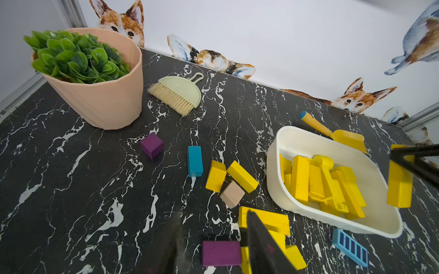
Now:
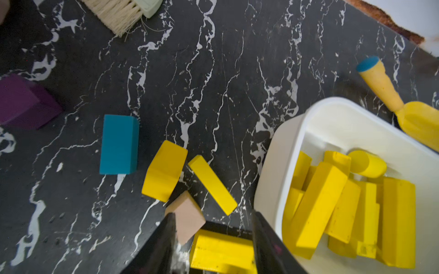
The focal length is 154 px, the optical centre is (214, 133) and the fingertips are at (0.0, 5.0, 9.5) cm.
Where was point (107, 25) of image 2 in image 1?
[179, 113]
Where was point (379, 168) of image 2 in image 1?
[329, 163]
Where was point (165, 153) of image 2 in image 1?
[214, 165]
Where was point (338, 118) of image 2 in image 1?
[294, 137]
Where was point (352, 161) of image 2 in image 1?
[314, 161]
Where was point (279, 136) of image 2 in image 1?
[269, 152]
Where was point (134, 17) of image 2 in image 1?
[190, 108]
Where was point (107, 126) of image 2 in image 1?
[190, 150]
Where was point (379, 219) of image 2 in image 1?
[341, 189]
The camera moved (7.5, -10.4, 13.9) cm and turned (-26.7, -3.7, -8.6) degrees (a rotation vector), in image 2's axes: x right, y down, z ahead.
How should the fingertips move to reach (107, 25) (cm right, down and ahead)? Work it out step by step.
Match in image 1: (179, 113)
Lens distortion: small
With the camera's turn undone = (179, 113) rotated by (26.7, 3.7, 8.6) degrees = (194, 24)
Shift in x = 194 − 107 = 87 px
Pixels from centre = 194 − 214 = -20 px
Depth = (focal length × move right − pixels from centre × move ahead) ÷ shift = (154 × 7.5 − (-20) × 13.9) ÷ 87 = (1155 − (-278)) ÷ 87 = 1433 ÷ 87 = 16.5 cm
Right of the camera ≈ -11.5 cm
Down from the camera ≈ -10.9 cm
Offset = (right, down, depth) − fingertips = (-11.5, -10.9, 16.5) − (0.0, 5.0, 9.5) = (-11.5, -15.9, 7.0) cm
Between the fingers? no
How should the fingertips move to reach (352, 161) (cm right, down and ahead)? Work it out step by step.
Match in image 1: (314, 161)
Lens distortion: small
With the camera's turn undone = (314, 161) rotated by (26.7, 3.7, 8.6) degrees = (329, 104)
Shift in y = 104 − 161 = -57 px
Pixels from centre = 104 − 133 = -29 px
Depth = (focal length × move down − pixels from centre × move ahead) ÷ shift = (154 × (-10.4) − (-29) × 13.9) ÷ (-57) = (-1601.6 − (-403.1)) ÷ (-57) = -1198.5 ÷ (-57) = 21.0 cm
Right of the camera ≈ 18.9 cm
Down from the camera ≈ 3.6 cm
Offset = (right, down, depth) − fingertips = (18.9, 3.6, 21.0) − (0.0, 5.0, 9.5) = (18.9, -1.4, 11.5) cm
Between the fingers? no
